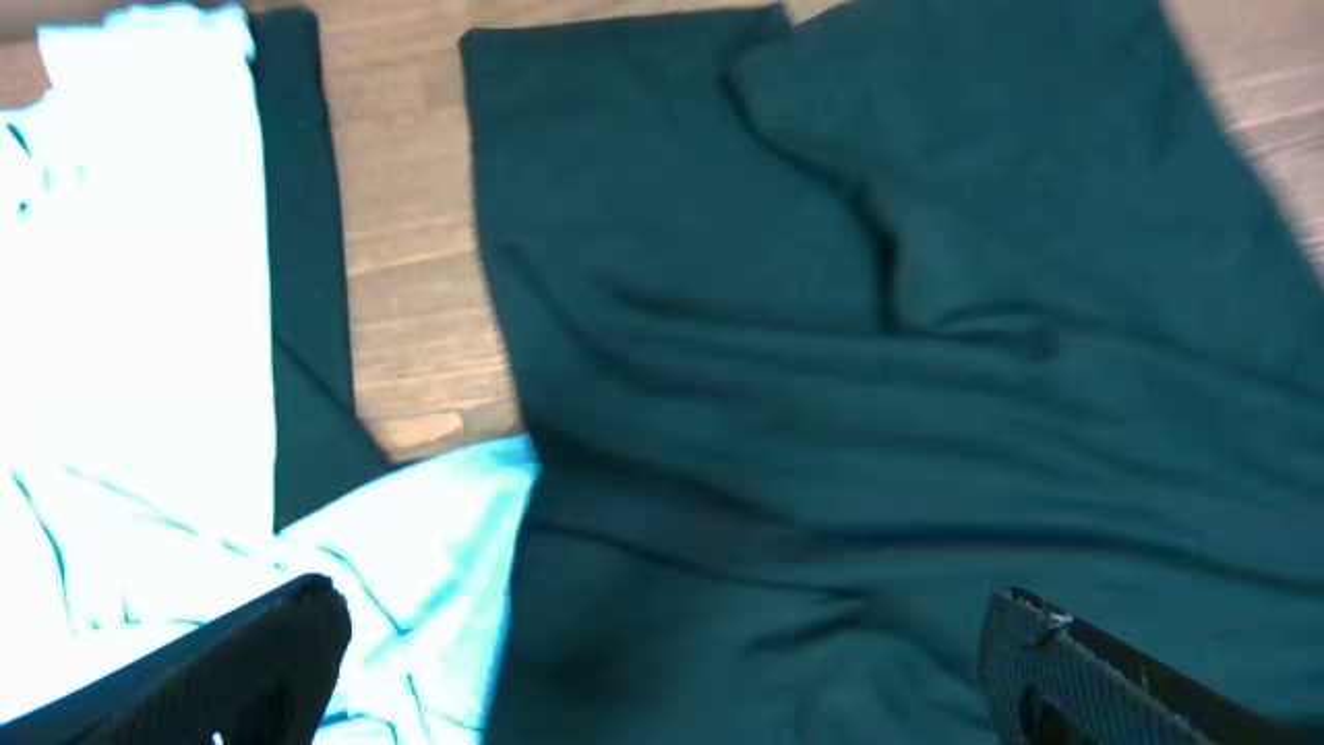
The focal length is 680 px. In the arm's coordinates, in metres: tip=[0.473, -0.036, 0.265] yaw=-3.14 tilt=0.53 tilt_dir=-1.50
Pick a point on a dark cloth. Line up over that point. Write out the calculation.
Dark cloth: pixel (327, 456)
Spot straight below the gripper: (682, 475)
Gap right in the image ≈ -0.190 m
Gap up in the image ≈ 0.007 m
Image right, in the arm's axes = (cos(yaw), sin(yaw)) = (cos(-3.14), sin(-3.14)) = (-1.000, -0.002)
Image up, in the arm's axes = (-sin(yaw), cos(yaw)) = (0.002, -1.000)
Move = gap right · image right + gap up · image up = -0.190 · (-1.000, -0.002) + 0.007 · (0.002, -1.000) = (0.190, -0.007) m
Target = tip + move = (0.473, -0.036) + (0.190, -0.007) = (0.663, -0.043) m
Length of the move = √(0.190² + (-0.007)²) = 0.190 m
Already lined up (within 0.02 m)? 0.190 ≥ 0.02, so no
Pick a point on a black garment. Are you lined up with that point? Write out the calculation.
Black garment: pixel (907, 296)
Spot straight below the gripper: (682, 475)
Gap right in the image ≈ 0.121 m
Gap up in the image ≈ 0.097 m
Image right, in the arm's axes = (cos(yaw), sin(yaw)) = (cos(-3.14), sin(-3.14)) = (-1.000, -0.002)
Image up, in the arm's axes = (-sin(yaw), cos(yaw)) = (0.002, -1.000)
Move = gap right · image right + gap up · image up = 0.121 · (-1.000, -0.002) + 0.097 · (0.002, -1.000) = (-0.121, -0.097) m
Target = tip + move = (0.473, -0.036) + (-0.121, -0.097) = (0.352, -0.133) m
Length of the move = √((-0.121)² + (-0.097)²) = 0.155 m
Lined up (within 0.02 m)? 0.155 ≥ 0.02, so no
